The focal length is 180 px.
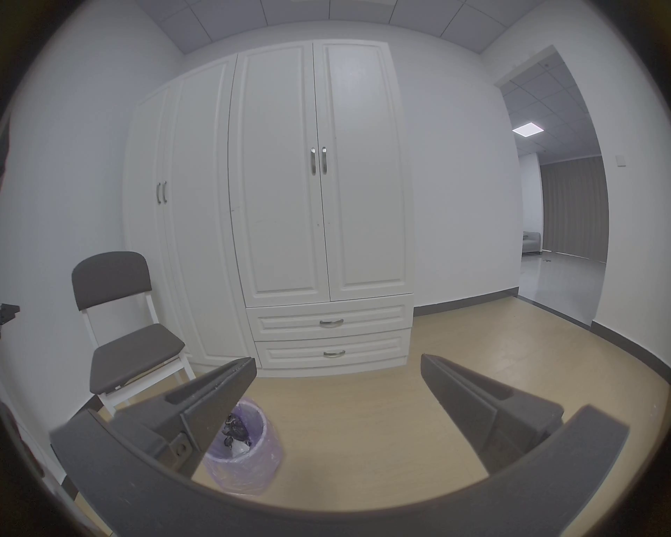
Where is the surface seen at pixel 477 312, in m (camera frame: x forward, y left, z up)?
(1.347, -1.276, -0.390)

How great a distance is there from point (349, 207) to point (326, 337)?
0.601m

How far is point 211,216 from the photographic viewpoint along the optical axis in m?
0.692

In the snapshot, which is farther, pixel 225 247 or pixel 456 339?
pixel 456 339

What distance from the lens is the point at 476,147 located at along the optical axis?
1.130m

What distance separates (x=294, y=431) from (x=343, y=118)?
1.324 meters

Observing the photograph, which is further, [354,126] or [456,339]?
[456,339]

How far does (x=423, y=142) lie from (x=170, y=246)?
1.781 m

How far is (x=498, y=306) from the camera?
136.9cm

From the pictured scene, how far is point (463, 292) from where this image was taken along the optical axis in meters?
1.419

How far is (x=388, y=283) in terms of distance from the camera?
80.2 cm

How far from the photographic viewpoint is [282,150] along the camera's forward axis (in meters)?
0.654

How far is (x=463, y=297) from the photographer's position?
4.696 ft

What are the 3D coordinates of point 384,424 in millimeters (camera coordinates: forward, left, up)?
(586, -203, -635)

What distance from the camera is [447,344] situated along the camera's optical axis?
3.392ft

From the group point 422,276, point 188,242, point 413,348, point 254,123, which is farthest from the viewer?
point 422,276

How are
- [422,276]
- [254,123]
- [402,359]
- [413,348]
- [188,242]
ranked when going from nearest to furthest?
[254,123] → [188,242] → [402,359] → [413,348] → [422,276]

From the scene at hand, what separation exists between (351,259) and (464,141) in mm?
1491

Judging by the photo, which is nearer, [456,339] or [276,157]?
[276,157]

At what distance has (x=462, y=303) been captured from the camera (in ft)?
4.787

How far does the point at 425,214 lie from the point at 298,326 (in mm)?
1177

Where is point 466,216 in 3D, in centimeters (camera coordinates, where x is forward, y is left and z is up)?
(126.3, -108.7, 43.6)

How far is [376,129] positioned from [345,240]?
50.8cm
